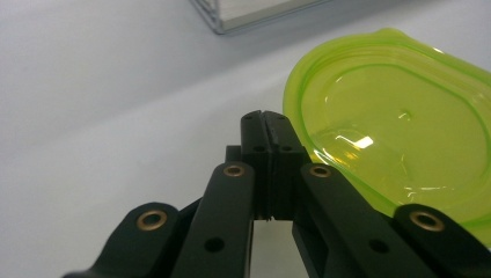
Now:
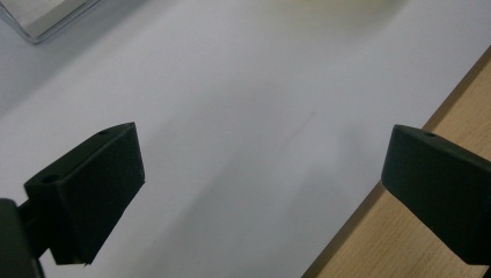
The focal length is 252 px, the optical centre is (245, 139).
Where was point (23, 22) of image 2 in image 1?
[224, 15]
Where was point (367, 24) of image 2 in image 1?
out of view
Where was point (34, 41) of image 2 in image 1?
[220, 31]
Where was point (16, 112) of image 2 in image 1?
[203, 85]
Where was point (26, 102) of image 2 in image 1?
[212, 79]
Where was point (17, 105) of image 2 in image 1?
[204, 79]
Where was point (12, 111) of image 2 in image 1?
[199, 82]
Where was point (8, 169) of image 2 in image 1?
[197, 131]
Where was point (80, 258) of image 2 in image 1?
on the gripper
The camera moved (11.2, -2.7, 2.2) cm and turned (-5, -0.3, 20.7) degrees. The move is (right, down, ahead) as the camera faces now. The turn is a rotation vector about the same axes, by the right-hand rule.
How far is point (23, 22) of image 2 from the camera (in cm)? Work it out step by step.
Same point in image 1: (224, 15)
Lens distortion: small
With the camera's turn undone = (224, 15) rotated by (5, 0.3, -20.7) degrees = (176, 3)
Shift in x = 176 - 23 = 153 px
Pixels from centre = 176 - 245 = -69 px
Depth = (focal length * move right - pixels from centre * move ahead) / shift = (252 * 11.2 - (-69) * 2.2) / 153 = (2822.4 - (-151.8)) / 153 = 2974.2 / 153 = 19.4 cm
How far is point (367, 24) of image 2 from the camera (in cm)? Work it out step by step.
Same point in image 1: out of view, so can't triangulate
Depth ≈ 15.5 cm
